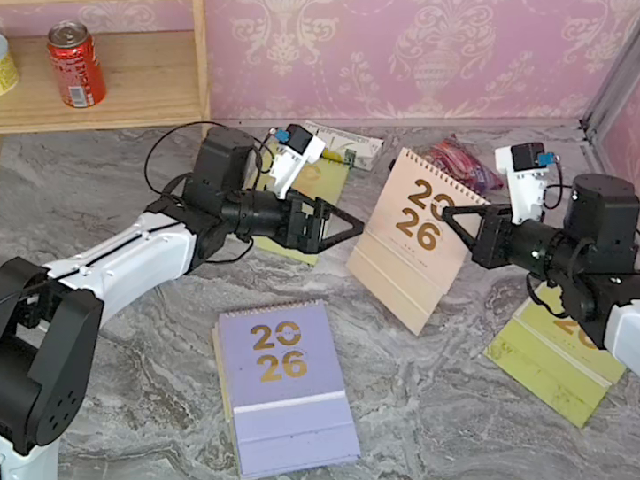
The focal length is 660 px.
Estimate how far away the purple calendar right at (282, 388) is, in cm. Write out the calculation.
Edges: (220, 398), (344, 379)
True span ~ 16.4 cm
Span in pixels = sqrt((344 - 220)**2 + (398 - 379)**2) = 125 px
Distance = focal length * true span / span in pixels = 660 * 16.4 / 125 = 86.6 cm
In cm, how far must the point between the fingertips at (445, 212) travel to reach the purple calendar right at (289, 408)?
32.5
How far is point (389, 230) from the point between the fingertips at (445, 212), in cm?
9.0
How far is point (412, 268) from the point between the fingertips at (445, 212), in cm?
9.3
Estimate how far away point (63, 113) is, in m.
0.948
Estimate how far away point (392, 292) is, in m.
0.922
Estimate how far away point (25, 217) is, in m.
1.100
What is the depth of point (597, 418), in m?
0.880
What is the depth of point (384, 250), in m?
0.918
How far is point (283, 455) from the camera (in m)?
0.834
